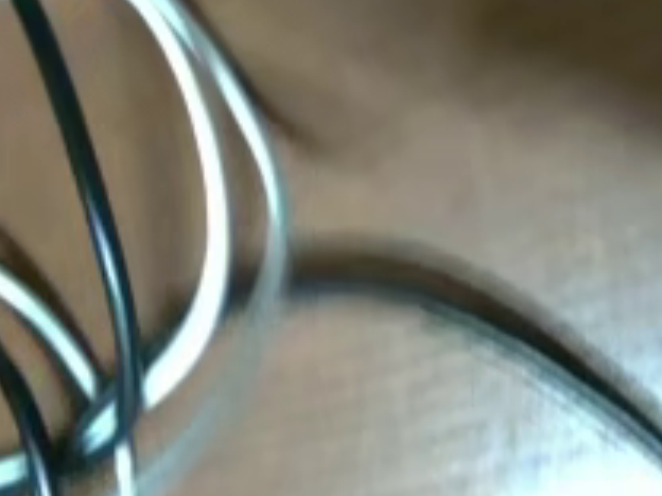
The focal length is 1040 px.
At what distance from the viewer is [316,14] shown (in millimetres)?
164

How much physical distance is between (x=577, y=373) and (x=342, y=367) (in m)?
0.04

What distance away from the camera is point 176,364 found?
0.19 metres

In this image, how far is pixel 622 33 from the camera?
0.15 metres

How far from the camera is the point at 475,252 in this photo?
16.1 centimetres

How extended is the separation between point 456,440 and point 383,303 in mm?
25

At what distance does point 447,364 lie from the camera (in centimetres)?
16.6

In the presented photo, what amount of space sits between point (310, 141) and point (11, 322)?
75 mm

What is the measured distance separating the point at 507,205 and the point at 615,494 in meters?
0.05

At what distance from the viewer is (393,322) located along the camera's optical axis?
169 millimetres

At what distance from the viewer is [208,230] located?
0.588 ft

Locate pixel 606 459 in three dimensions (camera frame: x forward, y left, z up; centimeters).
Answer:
(15.8, -4.2, -3.3)

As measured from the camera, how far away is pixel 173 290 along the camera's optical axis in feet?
0.60

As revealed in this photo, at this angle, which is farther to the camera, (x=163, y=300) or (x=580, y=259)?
(x=163, y=300)

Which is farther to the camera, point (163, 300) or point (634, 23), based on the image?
point (163, 300)

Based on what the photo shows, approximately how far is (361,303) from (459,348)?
0.02 metres

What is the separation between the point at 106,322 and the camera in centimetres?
19.2

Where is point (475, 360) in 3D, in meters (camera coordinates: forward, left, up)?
(0.164, -0.023, -0.018)

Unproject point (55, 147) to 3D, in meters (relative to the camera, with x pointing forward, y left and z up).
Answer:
(0.189, 0.050, 0.018)
